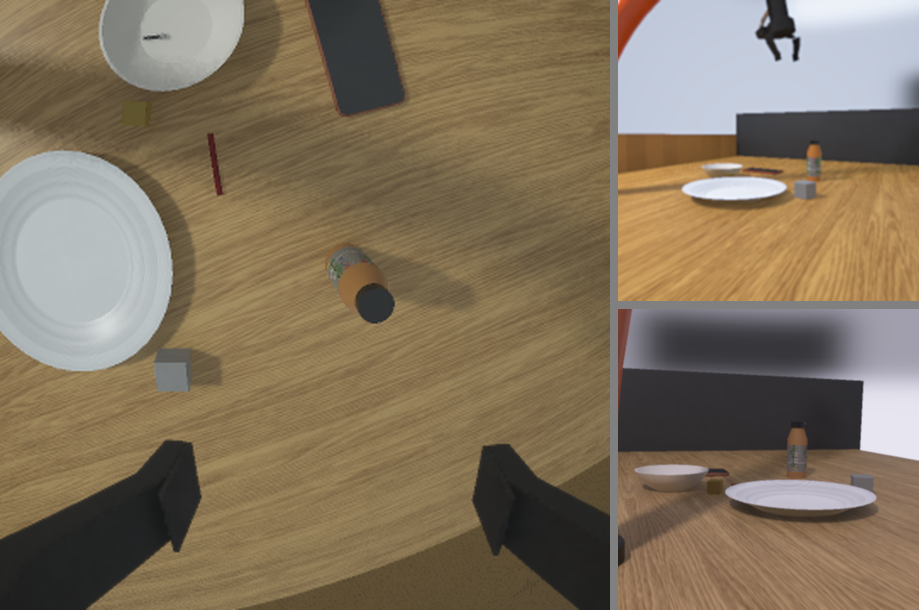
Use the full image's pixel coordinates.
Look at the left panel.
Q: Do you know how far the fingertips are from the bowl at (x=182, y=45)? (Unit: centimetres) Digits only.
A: 40
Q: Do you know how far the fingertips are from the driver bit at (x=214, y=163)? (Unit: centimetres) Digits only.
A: 36
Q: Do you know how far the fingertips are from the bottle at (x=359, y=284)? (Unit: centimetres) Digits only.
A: 26
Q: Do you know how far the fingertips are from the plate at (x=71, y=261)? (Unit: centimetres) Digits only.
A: 41
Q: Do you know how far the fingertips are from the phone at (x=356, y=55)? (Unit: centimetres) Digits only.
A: 39
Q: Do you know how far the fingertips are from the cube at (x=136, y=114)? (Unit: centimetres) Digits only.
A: 37
